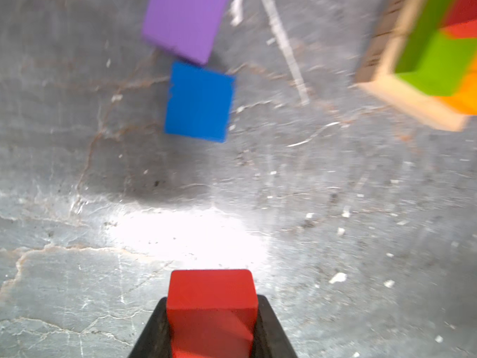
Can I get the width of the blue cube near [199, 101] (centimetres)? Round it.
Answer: about 3 centimetres
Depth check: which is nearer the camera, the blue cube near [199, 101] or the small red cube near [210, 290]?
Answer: the small red cube
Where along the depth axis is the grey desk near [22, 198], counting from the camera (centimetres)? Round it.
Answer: about 12 centimetres
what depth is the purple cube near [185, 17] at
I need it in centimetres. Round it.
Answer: about 10 centimetres
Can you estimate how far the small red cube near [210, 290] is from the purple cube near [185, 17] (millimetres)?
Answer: about 99 millimetres
